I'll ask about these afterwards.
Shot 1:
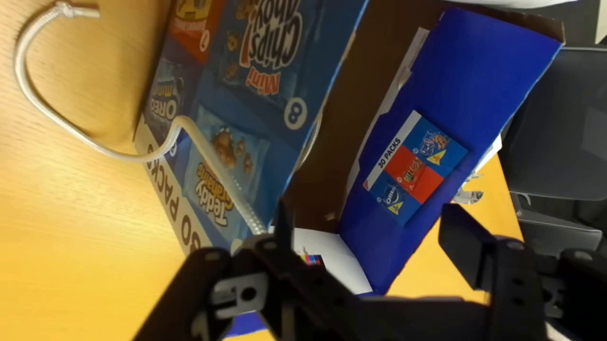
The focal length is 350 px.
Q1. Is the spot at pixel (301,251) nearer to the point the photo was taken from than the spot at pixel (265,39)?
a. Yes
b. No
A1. b

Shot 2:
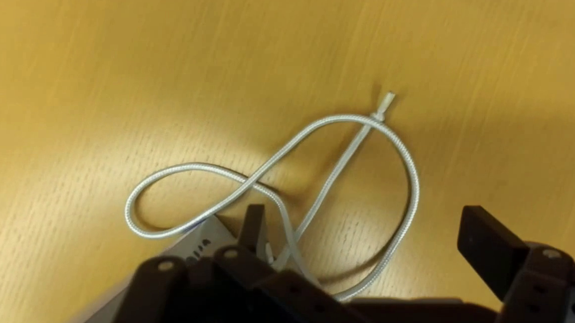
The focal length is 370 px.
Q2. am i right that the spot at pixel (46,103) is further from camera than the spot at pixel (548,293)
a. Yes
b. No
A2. a

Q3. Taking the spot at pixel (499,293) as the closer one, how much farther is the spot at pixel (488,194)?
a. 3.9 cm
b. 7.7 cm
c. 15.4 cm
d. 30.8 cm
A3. c

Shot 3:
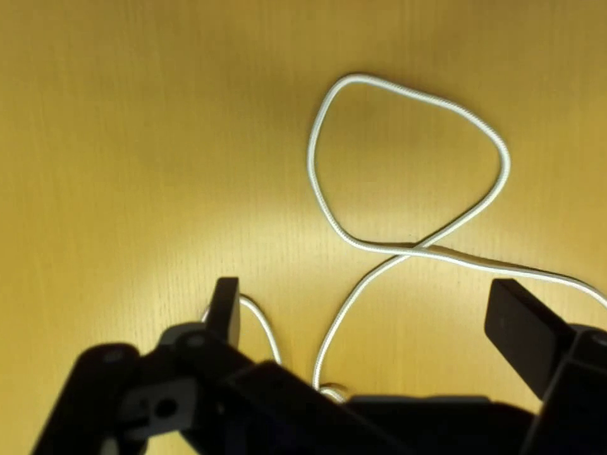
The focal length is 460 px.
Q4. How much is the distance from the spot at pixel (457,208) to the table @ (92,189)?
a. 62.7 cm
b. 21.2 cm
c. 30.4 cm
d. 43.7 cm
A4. c

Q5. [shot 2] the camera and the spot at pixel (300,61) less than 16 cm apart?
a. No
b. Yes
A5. a

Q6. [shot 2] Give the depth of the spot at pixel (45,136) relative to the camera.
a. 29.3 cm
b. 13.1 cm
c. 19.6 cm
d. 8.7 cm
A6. a

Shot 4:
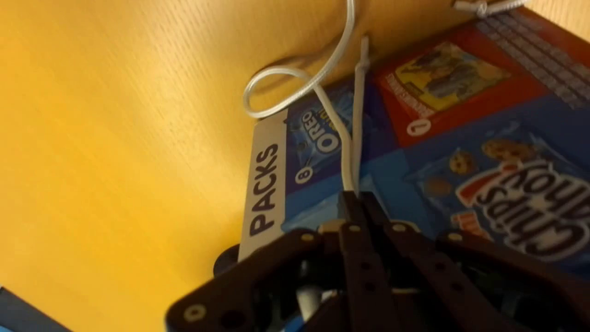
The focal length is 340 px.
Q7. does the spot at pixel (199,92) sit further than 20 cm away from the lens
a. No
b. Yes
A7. b

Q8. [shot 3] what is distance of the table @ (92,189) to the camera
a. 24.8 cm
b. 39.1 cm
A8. b

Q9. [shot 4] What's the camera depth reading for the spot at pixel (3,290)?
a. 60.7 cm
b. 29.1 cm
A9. a

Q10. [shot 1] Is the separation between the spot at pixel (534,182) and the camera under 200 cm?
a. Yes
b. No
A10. a

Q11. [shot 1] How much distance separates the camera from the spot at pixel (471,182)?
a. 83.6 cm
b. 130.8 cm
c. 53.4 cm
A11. a

